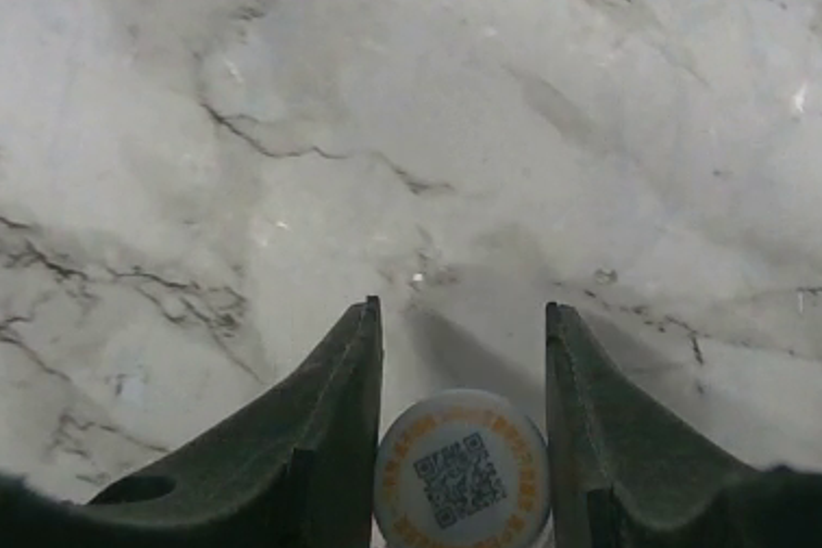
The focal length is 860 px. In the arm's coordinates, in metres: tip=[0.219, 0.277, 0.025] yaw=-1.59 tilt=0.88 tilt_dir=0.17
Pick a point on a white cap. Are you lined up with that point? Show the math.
White cap: pixel (464, 459)
Going straight down, the gripper lands at: (490, 320)
Gap right in the picture ≈ 0.006 m, ignoring height (the point only appears left of the landing spot because of the viewpoint)
Gap up in the picture ≈ -0.015 m
Picture right, in the arm's axes = (cos(yaw), sin(yaw)) = (cos(-1.59), sin(-1.59)) = (-0.019, -1.000)
Picture up, in the arm's axes = (-sin(yaw), cos(yaw)) = (1.000, -0.019)
Move = gap right × picture right + gap up × picture up = 0.006 × (-0.019, -1.000) + (-0.015) × (1.000, -0.019) = (-0.015, -0.006) m
New position = tip + move = (0.219, 0.277) + (-0.015, -0.006) = (0.204, 0.271) m
Length of the move = √((-0.015)² + (-0.006)²) = 0.016 m
Lined up (within 0.02 m)? 0.016 < 0.02, so yes
